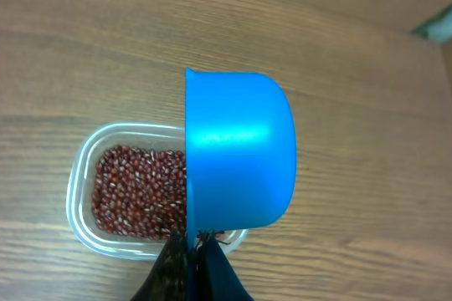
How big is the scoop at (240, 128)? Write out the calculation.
Physical size ≈ 7.1 cm
Opposite edges: (239, 72), (242, 228)
Apparent size = √((242 − 239)² + (228 − 72)²) = 156 px
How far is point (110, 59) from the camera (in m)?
0.337
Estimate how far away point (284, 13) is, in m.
0.429
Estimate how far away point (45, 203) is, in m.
0.277
